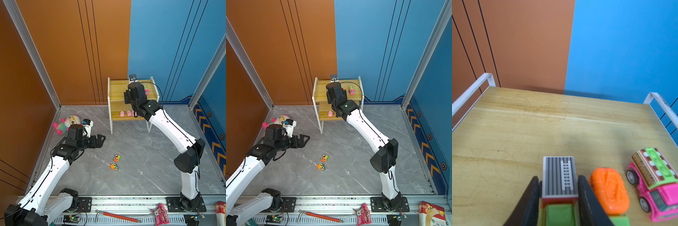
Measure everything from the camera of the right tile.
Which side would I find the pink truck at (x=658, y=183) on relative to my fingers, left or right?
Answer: Confirmed: right.
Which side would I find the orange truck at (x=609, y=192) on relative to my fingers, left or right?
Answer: Confirmed: right.
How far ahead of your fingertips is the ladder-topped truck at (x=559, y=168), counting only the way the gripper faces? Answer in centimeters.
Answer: It's 0.7 cm.
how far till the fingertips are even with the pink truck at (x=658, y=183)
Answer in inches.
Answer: Estimated 0.2 in.
